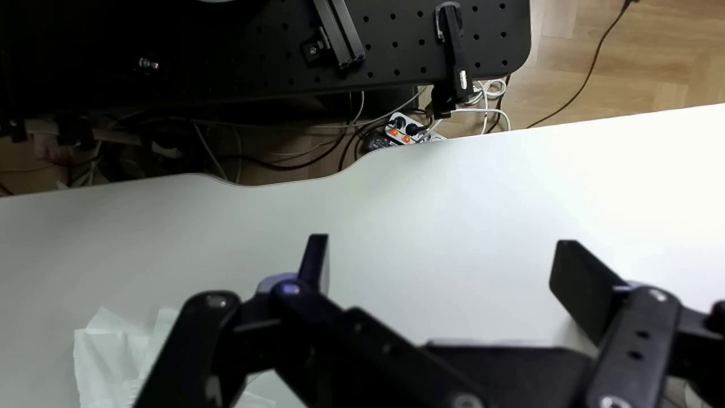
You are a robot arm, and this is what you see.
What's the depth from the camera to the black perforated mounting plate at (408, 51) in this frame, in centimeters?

Approx. 49.5 centimeters

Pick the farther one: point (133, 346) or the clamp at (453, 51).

Point (133, 346)

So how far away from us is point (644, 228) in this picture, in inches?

Approx. 22.6 inches

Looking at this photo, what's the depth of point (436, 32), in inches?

Approx. 19.4 inches

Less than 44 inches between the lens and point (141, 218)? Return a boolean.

True

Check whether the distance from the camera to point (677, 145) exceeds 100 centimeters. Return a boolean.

False

